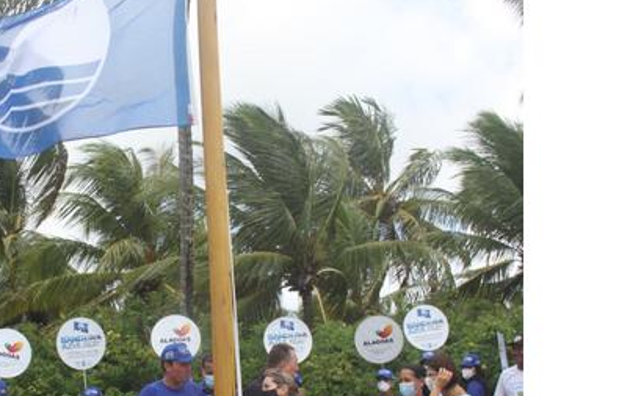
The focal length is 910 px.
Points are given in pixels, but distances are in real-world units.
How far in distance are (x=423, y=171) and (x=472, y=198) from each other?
3439mm

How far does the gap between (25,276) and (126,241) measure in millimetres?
2126

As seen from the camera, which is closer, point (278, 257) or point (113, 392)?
point (113, 392)

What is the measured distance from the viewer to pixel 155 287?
17.4 meters

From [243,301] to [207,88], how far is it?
1237 cm

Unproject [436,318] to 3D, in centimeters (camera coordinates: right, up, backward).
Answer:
(126, -121, -924)

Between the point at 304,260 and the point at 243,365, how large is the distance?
522cm

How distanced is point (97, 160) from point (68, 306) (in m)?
4.06

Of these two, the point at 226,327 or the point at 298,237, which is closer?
the point at 226,327

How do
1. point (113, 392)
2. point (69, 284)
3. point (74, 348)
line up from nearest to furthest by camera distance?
point (74, 348) → point (113, 392) → point (69, 284)

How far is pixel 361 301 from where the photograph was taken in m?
18.1

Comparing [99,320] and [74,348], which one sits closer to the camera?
[74,348]

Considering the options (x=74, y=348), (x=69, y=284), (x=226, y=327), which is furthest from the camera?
(x=69, y=284)

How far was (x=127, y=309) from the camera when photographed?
14581mm

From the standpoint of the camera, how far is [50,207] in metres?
17.7

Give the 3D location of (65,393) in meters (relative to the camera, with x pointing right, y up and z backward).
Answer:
(-3.15, -2.53, -11.40)

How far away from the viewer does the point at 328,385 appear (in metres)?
12.5

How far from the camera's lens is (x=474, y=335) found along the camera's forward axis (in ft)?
44.6

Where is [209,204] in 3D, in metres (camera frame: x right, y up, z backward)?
(-0.64, -0.04, -5.82)

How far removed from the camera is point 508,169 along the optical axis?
18.6 m

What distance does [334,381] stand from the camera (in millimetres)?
12512

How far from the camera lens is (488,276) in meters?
18.6

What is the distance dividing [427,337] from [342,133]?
1311cm
